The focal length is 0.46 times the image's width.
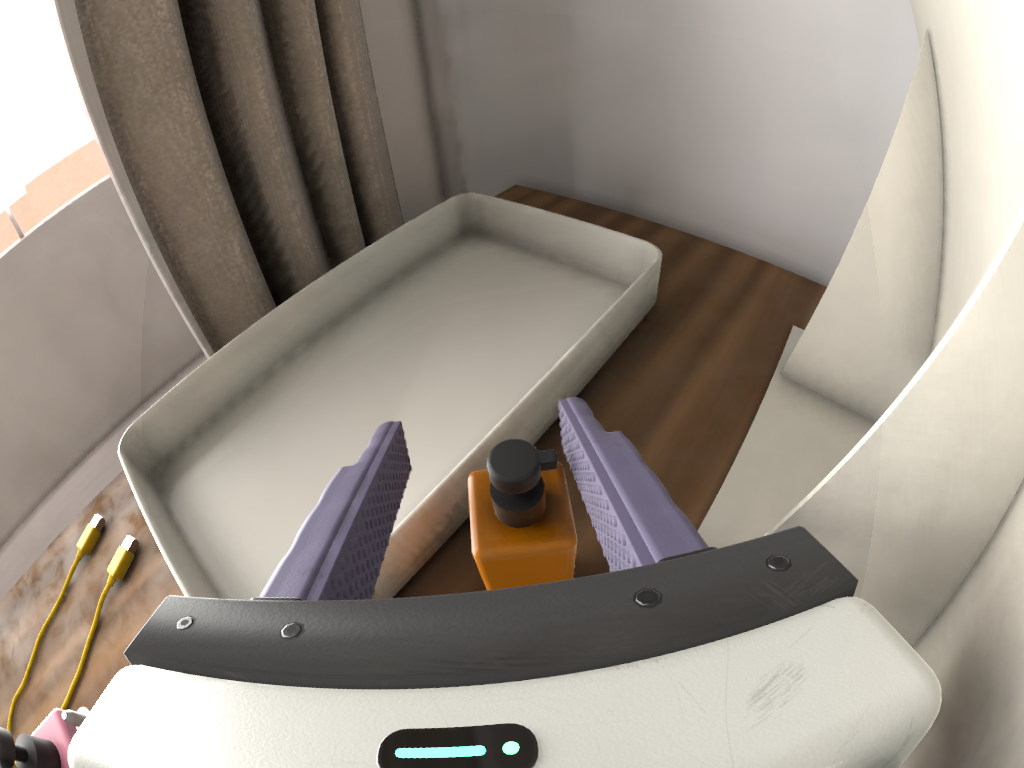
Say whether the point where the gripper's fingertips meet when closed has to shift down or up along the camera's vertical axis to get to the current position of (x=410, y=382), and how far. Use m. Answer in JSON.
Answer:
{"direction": "up", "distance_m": 0.024}

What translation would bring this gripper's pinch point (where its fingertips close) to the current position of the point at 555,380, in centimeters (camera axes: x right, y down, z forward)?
(4.3, -2.5, 12.7)

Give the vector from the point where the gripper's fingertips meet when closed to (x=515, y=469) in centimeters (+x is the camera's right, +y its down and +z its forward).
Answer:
(1.4, 0.8, -3.9)

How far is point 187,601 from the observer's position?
0.234 ft

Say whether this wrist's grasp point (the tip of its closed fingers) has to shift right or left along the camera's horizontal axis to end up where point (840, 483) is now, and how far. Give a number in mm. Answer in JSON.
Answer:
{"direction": "right", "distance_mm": 96}

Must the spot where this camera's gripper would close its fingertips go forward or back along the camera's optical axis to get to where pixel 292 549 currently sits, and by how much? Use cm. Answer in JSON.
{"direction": "back", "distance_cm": 9.8}

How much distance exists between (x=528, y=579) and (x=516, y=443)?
7.6 centimetres

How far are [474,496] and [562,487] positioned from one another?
0.04 meters

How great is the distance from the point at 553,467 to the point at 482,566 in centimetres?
5.7

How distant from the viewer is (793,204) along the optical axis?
45.9 cm

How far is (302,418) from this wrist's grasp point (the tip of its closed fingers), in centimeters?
25.1

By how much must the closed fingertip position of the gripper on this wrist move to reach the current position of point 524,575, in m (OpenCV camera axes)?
(0.018, 0.064, -0.004)

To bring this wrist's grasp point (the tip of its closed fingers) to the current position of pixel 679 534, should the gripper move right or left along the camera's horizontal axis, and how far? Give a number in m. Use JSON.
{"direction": "right", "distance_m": 0.050}

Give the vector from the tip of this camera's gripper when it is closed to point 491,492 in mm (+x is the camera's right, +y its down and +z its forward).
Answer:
(4, 21, -22)

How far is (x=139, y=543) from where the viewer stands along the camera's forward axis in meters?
0.31

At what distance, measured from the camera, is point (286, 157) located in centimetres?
42.6

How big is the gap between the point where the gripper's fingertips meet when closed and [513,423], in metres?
0.10

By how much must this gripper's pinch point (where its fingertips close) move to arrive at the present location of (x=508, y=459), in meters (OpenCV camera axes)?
(0.011, 0.005, -0.036)

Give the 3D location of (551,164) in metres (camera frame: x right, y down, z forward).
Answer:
(0.059, -0.327, 0.651)

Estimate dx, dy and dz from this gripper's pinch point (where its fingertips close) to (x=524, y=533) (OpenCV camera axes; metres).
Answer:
(0.018, 0.039, -0.019)
